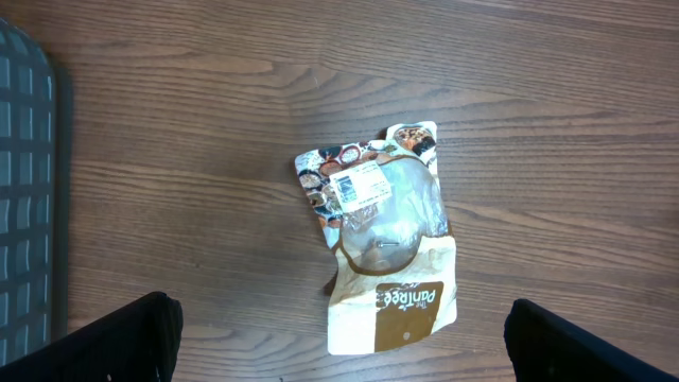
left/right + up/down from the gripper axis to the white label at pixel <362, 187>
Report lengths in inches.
0.8 inches right and 2.5 inches down
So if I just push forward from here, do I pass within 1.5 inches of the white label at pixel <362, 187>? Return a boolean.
false
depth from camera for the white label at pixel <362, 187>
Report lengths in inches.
~12.5 inches
